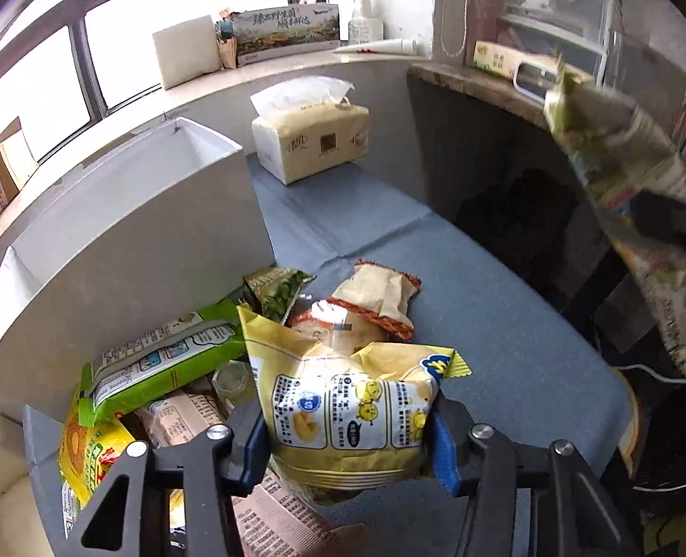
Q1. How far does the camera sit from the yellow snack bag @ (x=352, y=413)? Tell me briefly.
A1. The distance between the lens and the yellow snack bag @ (x=352, y=413) is 8.2 centimeters.

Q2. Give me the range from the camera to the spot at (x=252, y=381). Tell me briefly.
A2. The distance between the lens and the spot at (x=252, y=381) is 17.2 centimeters.

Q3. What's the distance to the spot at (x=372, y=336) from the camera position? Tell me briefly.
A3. In camera coordinates, the spot at (x=372, y=336) has a depth of 19.4 centimeters.

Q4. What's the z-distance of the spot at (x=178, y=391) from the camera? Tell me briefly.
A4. Relative to the camera, the spot at (x=178, y=391) sits at a depth of 15.8 centimeters.

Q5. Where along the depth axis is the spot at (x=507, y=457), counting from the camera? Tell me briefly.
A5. The depth of the spot at (x=507, y=457) is 5.7 centimeters.

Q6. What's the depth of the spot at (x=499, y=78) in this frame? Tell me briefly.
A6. The spot at (x=499, y=78) appears at a camera distance of 44.4 centimeters.

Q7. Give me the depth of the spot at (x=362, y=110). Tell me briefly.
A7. The spot at (x=362, y=110) has a depth from the camera of 34.5 centimeters.

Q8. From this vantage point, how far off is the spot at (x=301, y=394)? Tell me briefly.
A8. The spot at (x=301, y=394) has a depth from the camera of 8.6 centimeters.

